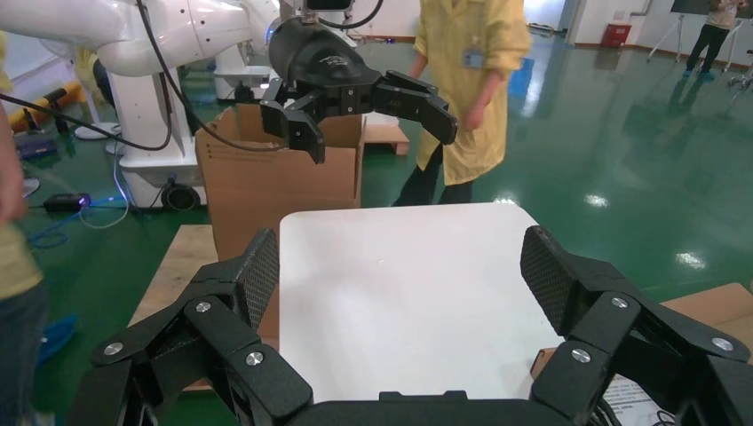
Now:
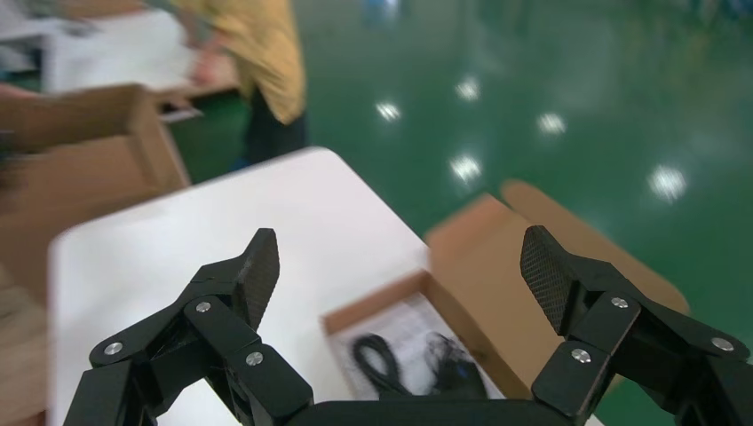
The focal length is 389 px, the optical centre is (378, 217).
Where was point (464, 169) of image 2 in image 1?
hidden
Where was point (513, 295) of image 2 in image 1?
out of view
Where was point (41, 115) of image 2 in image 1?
hidden
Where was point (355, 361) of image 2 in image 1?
hidden
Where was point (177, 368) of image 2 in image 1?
on the gripper
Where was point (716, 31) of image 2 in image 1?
out of view
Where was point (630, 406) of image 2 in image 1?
out of view
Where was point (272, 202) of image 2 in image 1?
[463, 232]
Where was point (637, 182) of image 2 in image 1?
out of view
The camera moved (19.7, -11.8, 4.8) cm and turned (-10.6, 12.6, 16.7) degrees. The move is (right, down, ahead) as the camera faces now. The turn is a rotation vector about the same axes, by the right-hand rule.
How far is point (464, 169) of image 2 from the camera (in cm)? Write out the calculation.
Same point in image 1: hidden, so can't triangulate
Depth by eye ≈ 220.0 cm
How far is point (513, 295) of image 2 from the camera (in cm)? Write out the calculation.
Same point in image 1: out of view, so can't triangulate
Depth by eye ≈ 51.7 cm
